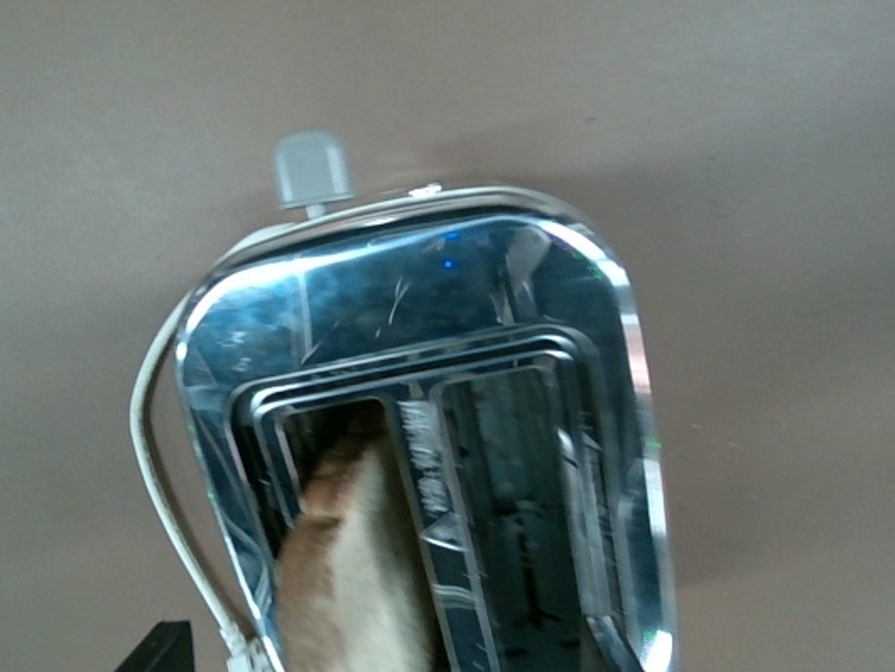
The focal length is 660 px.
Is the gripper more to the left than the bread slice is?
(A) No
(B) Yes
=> (A)
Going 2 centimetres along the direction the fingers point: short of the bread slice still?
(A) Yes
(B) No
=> (A)
